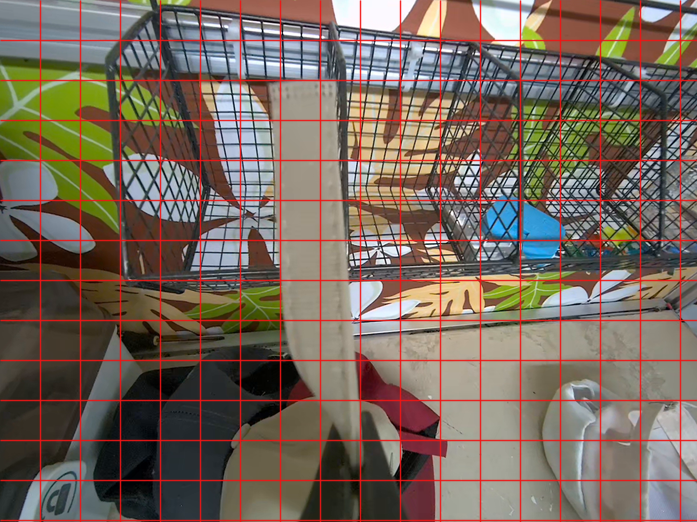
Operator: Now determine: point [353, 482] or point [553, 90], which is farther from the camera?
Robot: point [553, 90]
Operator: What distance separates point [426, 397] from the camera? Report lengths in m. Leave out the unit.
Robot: 0.454
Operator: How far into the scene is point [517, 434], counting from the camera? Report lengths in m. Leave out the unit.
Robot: 0.431
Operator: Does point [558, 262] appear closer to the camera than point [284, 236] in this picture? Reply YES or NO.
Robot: NO
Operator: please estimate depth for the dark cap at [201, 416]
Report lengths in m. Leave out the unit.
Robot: 0.246
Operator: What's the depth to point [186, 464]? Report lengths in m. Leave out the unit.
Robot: 0.229
